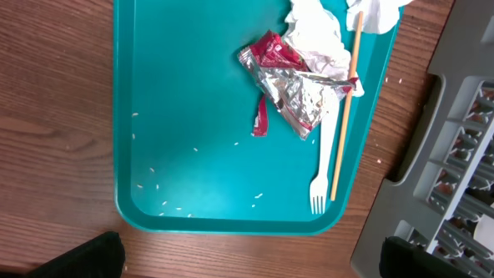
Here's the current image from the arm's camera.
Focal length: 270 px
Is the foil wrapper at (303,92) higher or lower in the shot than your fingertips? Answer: Higher
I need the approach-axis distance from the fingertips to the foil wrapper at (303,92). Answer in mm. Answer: Approx. 217 millimeters
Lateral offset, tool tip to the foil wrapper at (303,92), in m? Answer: 0.054 meters to the right
